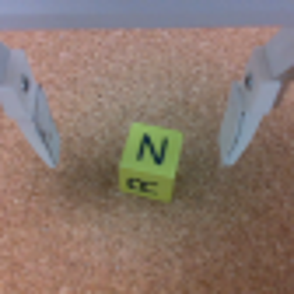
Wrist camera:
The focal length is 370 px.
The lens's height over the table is 226 mm.
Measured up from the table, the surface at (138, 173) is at 29 mm.
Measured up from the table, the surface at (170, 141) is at 34 mm.
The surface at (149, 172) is 33 mm above the table.
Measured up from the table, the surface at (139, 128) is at 34 mm.
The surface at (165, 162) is 34 mm above the table.
